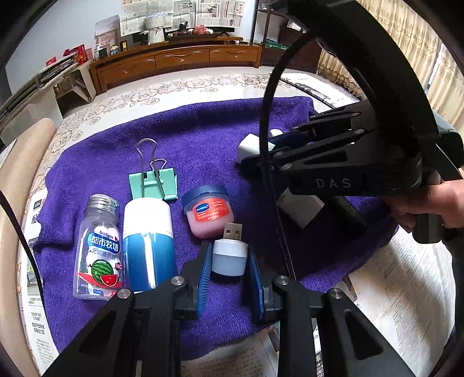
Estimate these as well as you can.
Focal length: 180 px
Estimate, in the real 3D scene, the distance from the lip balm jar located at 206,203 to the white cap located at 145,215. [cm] 4.4 cm
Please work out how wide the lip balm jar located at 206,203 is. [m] 0.032 m
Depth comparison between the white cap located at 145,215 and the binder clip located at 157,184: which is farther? the binder clip
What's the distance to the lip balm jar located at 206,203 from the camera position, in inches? 5.0 in
